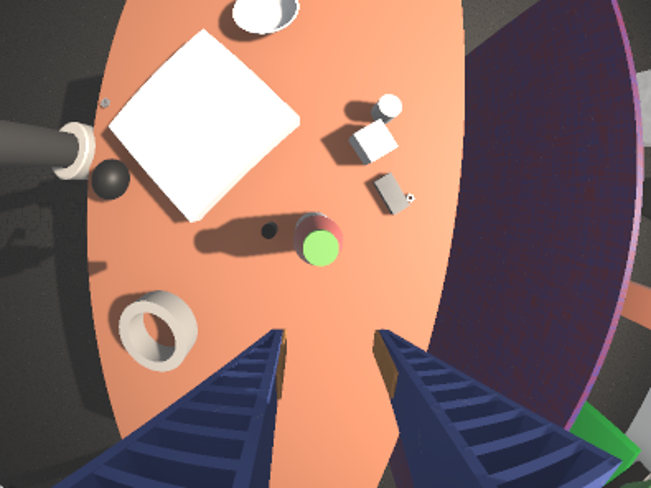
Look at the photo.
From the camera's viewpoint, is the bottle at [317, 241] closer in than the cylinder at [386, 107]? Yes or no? yes
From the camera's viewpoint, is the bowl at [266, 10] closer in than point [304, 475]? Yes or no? yes
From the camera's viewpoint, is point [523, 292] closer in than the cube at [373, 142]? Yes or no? no
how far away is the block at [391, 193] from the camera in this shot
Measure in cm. 37.2 centimetres
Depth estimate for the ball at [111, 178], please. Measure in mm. 303 millimetres
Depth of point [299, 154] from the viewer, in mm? 368 millimetres
